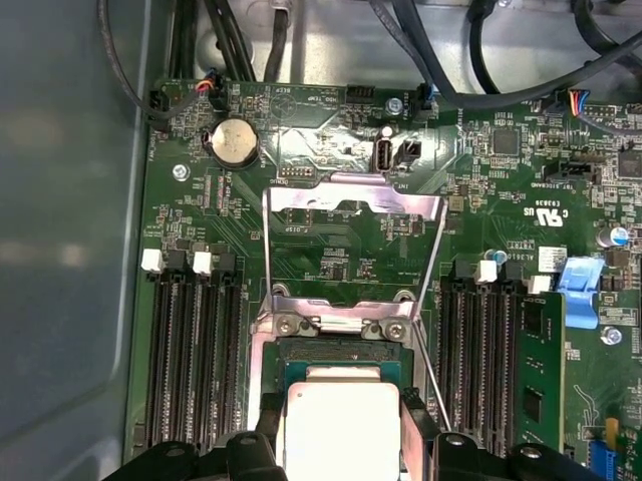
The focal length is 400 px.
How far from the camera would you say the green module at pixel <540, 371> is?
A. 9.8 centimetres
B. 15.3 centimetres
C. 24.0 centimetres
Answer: B.
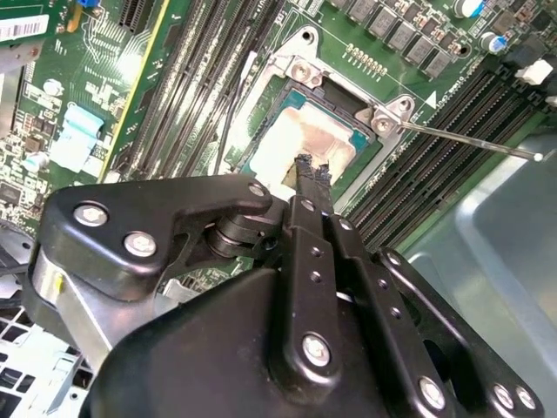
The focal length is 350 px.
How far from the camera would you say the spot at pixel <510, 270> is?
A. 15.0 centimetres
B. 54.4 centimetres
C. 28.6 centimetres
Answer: A.
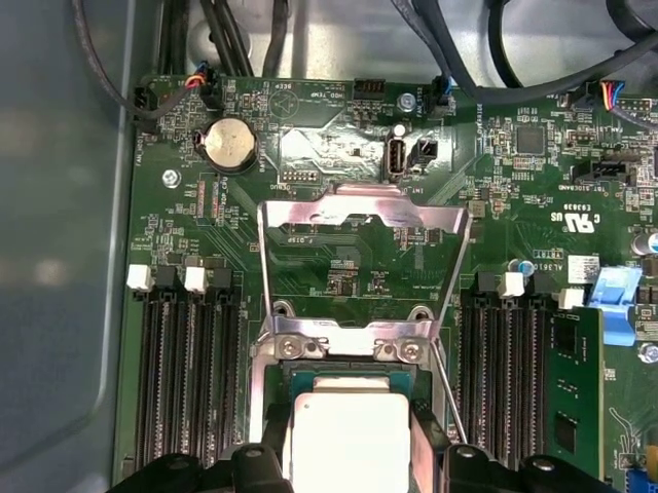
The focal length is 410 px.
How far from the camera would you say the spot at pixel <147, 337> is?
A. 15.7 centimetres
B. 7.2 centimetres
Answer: A.
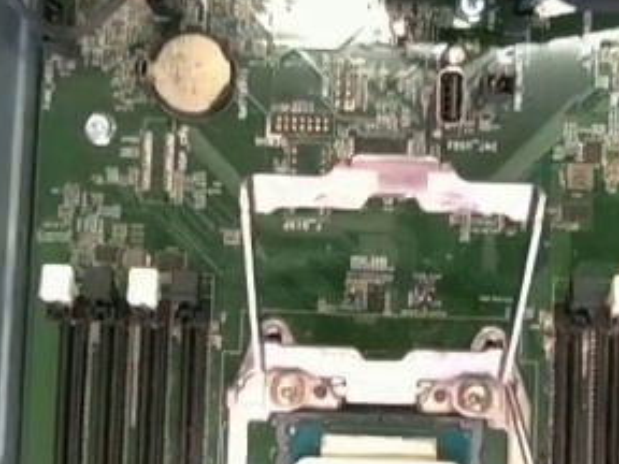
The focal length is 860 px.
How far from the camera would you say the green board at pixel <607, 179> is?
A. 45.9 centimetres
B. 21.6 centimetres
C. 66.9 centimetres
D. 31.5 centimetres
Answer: B.
